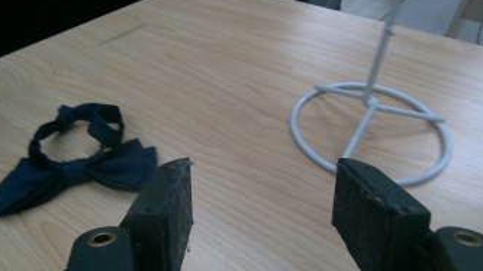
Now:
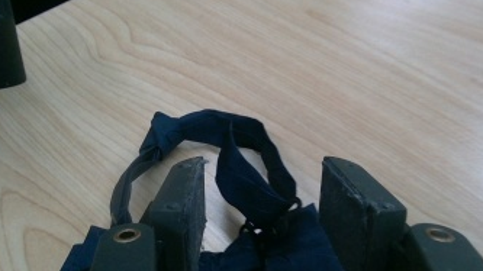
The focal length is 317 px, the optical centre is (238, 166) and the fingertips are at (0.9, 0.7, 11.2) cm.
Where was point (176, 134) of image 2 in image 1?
[72, 116]
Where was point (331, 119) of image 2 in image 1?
[164, 107]
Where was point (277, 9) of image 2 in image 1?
[148, 54]
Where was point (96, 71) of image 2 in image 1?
[28, 92]
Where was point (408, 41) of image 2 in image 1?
[219, 67]
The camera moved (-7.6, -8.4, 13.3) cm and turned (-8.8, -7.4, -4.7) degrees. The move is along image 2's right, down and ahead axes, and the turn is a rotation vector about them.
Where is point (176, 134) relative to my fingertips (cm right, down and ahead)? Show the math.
Same point in image 1: (72, 116)
Lens distortion: small
Corrected for the turn = (72, 116) rotated by (8.8, 7.4, 4.7) degrees = (122, 57)
Shift in y = 57 - 134 = -77 px
Pixels from centre = 57 - 166 = -109 px
Depth = (focal length * move down - pixels from centre * move ahead) / shift = (317 * (-8.4) - (-109) * 13.3) / (-77) = (-2662.8 - (-1449.7)) / (-77) = -1213.1 / (-77) = 15.8 cm
Right of the camera = (x - centre x) * depth / focal length = (176 - 238) * 15.8 / 317 = -3.1 cm
Down from the camera = (y - centre y) * depth / focal length = (134 - 166) * 15.8 / 317 = -1.6 cm
From the fingertips = (right, down, depth) - fingertips = (-3.1, -1.6, 15.8) - (0.9, 0.7, 11.2) = (-4.0, -2.3, 4.6) cm
If I closed now, would that point be between the fingertips? no
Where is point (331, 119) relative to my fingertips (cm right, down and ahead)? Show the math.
Same point in image 1: (164, 107)
Lens distortion: small
Corrected for the turn = (164, 107) rotated by (8.8, 7.4, 4.7) degrees = (211, 52)
Shift in x = 211 - 331 = -120 px
Pixels from centre = 211 - 238 = -27 px
Depth = (focal length * move right - pixels from centre * move ahead) / shift = (317 * (-7.6) - (-27) * 13.3) / (-120) = (-2409.2 - (-359.1)) / (-120) = -2050.1 / (-120) = 17.1 cm
Right of the camera = (x - centre x) * depth / focal length = (331 - 238) * 17.1 / 317 = 5.0 cm
Down from the camera = (y - centre y) * depth / focal length = (119 - 166) * 17.1 / 317 = -2.5 cm
From the fingertips = (right, down, depth) - fingertips = (5.0, -2.5, 17.1) - (0.9, 0.7, 11.2) = (4.1, -3.2, 5.9) cm
If I closed now, would that point be between the fingertips? no
